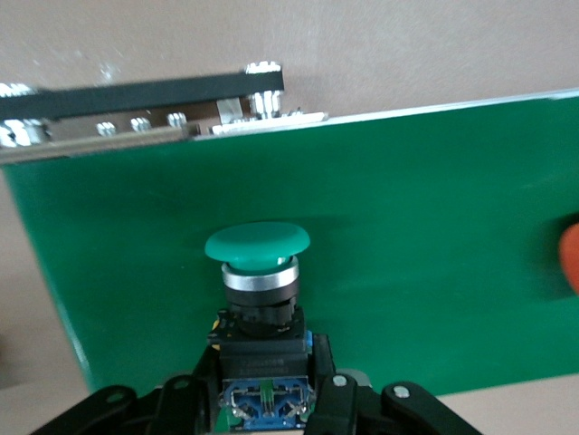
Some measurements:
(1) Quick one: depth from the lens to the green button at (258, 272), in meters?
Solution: 0.128 meters or so.
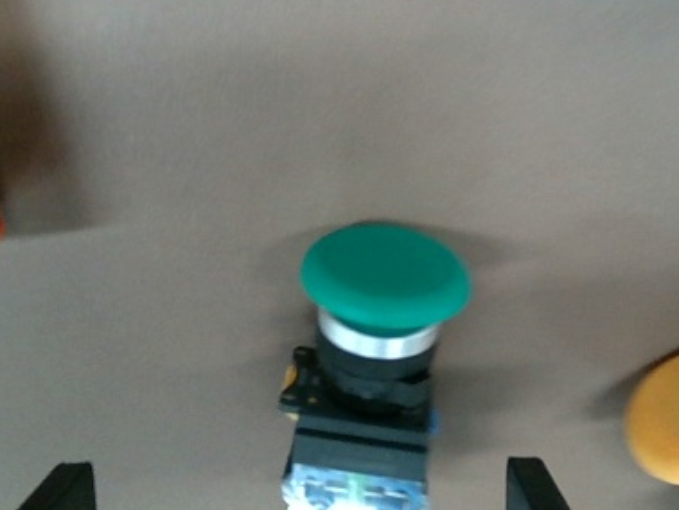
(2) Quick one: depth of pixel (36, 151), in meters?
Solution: 0.173 meters or so.
